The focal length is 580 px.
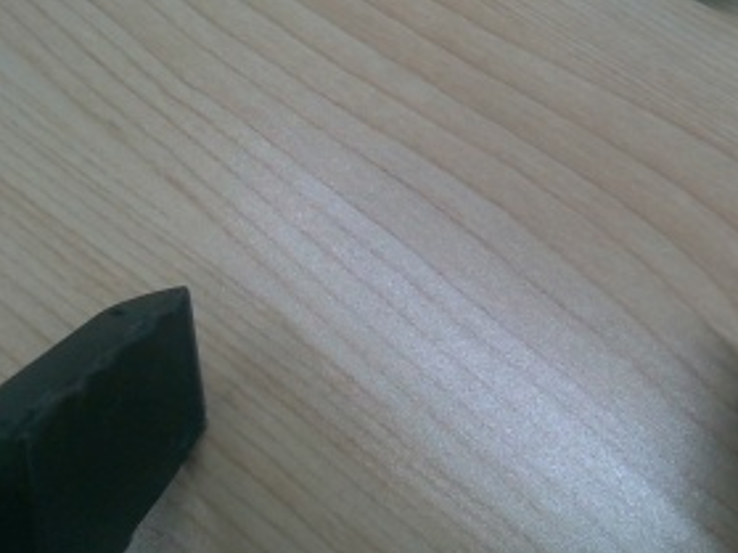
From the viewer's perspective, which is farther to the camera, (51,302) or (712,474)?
(51,302)

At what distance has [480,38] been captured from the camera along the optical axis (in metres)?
0.133

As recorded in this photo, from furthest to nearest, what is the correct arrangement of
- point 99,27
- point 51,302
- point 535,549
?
point 99,27, point 51,302, point 535,549

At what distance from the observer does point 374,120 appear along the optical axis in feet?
0.409

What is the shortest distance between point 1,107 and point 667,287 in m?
0.146

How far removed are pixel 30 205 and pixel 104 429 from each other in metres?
0.075

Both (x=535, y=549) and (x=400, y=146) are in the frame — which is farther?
(x=400, y=146)

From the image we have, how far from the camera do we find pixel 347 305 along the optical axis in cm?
10.6

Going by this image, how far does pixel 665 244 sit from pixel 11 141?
13.7 centimetres

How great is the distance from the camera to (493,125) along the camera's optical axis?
0.397ft

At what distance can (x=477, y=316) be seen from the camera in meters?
0.102

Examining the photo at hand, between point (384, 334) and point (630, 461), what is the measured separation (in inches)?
1.81

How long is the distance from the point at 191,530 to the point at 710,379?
88 millimetres

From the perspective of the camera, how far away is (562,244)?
107 mm

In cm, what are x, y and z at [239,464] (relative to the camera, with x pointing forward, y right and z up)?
(9.5, -2.1, -3.0)

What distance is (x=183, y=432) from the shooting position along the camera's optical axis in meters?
0.085

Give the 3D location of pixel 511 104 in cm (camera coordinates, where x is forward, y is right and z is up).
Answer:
(12.3, 3.1, 3.8)

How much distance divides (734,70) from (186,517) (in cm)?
14.3

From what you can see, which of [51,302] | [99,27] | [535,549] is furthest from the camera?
[99,27]

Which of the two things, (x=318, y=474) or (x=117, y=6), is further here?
(x=117, y=6)

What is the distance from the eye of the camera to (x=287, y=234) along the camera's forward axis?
0.114 metres

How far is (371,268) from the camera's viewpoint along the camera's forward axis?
10.9 centimetres

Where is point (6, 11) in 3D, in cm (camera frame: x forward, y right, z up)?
(15.0, -8.8, 6.5)
